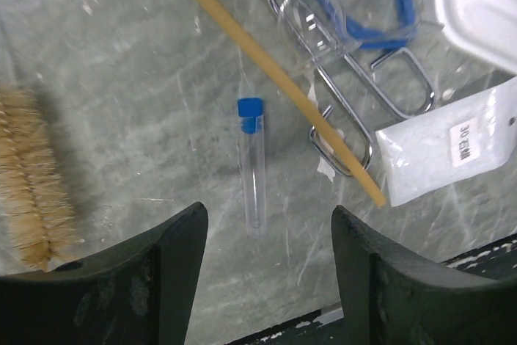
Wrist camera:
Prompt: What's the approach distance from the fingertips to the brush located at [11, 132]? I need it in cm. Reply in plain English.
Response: Measured along the approach axis, the fingertips are short of the brush located at [11, 132] by 1.4 cm.

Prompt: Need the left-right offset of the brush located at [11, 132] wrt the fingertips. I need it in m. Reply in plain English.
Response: Laterally, the brush located at [11, 132] lies away from the gripper tips by 0.108 m left.

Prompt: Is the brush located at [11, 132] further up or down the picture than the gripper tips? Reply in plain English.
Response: The brush located at [11, 132] is further up in the picture.

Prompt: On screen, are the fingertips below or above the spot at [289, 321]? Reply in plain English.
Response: In the photo, the fingertips are above the spot at [289, 321].

